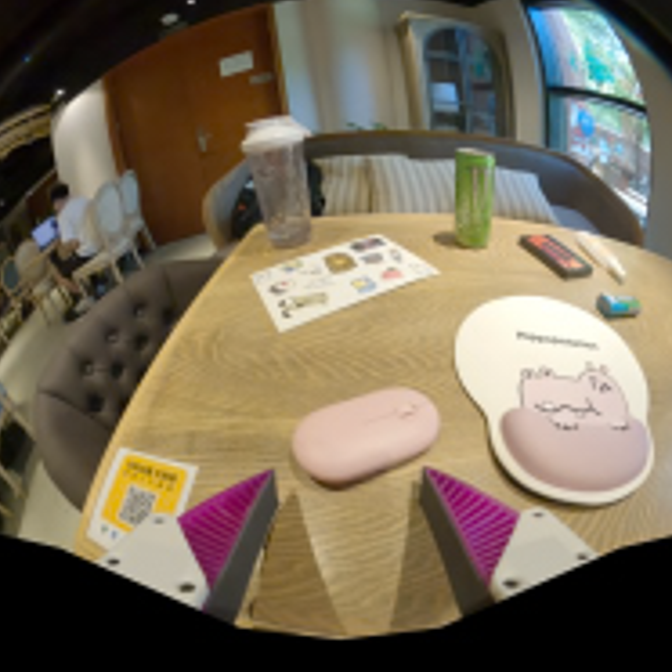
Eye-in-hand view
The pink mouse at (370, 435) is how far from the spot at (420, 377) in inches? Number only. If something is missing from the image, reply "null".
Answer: 3.2
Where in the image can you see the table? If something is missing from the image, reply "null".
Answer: (280, 377)
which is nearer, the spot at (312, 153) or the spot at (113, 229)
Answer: spot at (312, 153)
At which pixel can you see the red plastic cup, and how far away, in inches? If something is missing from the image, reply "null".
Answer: null
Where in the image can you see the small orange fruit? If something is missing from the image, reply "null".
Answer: null
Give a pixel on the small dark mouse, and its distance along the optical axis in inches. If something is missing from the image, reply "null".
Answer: null
